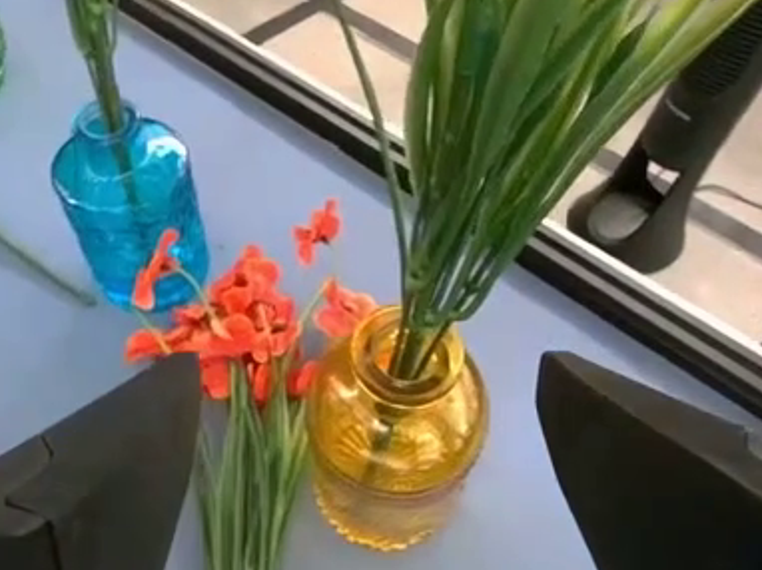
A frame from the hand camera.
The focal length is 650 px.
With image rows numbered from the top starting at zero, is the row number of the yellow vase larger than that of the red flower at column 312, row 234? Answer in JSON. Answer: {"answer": "yes"}
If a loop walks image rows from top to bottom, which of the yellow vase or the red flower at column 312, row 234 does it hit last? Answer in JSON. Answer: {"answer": "the yellow vase"}
